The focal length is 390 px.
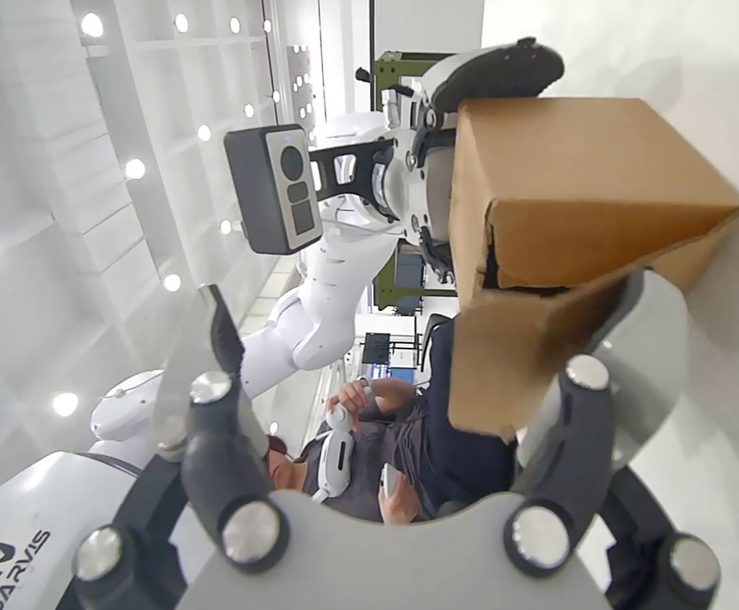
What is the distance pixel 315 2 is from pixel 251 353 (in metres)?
7.686

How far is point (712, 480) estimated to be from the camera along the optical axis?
114mm

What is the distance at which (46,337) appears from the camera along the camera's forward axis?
14.376 ft

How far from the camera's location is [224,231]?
6406 millimetres

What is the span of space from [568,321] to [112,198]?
594.5 cm

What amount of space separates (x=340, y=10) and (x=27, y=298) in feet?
19.395

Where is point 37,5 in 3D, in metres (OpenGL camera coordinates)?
(-3.464, 3.061, -3.664)

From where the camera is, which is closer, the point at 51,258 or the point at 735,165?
the point at 735,165

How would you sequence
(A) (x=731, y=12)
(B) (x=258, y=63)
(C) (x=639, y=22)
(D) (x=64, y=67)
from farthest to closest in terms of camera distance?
(B) (x=258, y=63)
(D) (x=64, y=67)
(C) (x=639, y=22)
(A) (x=731, y=12)

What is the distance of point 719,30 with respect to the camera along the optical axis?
3.75 inches

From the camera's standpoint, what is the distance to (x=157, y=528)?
0.081 metres

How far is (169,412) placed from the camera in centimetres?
9.0

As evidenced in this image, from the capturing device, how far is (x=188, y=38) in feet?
17.193

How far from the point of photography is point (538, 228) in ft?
0.344

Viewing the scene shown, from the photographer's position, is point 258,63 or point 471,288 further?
point 258,63

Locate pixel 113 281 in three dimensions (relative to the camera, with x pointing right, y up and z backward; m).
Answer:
(-3.188, 0.299, -4.971)

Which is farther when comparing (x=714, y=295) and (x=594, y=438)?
(x=714, y=295)

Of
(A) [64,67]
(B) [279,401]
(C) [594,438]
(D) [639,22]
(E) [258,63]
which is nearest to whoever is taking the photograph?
(C) [594,438]

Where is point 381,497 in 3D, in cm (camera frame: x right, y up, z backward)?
(2.4, -44.7, -93.0)

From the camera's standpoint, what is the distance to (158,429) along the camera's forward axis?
0.287 ft

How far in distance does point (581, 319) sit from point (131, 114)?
20.246ft

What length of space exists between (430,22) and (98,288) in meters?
4.984

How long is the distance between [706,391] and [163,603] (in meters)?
0.157
